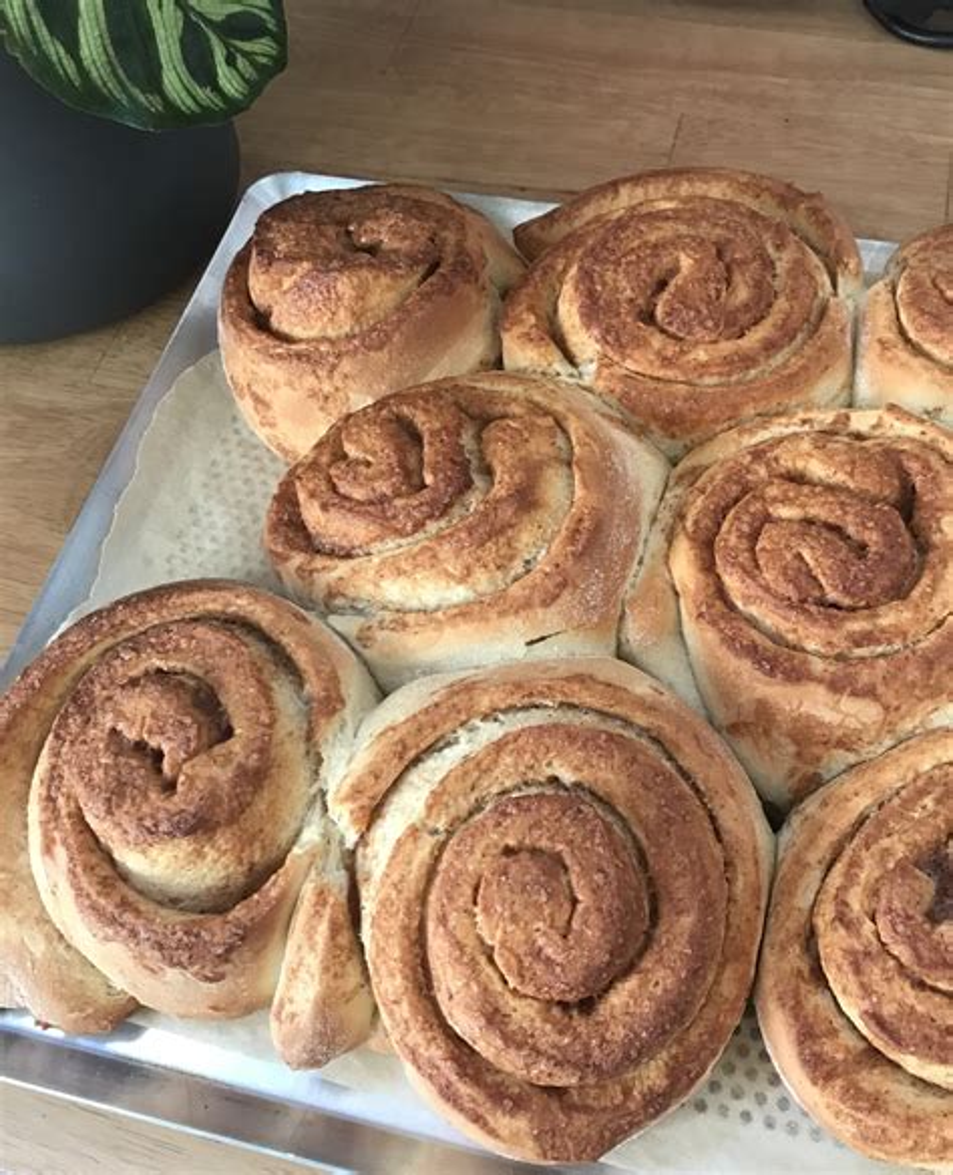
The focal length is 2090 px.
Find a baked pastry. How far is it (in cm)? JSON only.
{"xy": [553, 896], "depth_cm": 45.6}
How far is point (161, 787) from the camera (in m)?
0.484
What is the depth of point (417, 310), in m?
0.557
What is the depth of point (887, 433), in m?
0.527
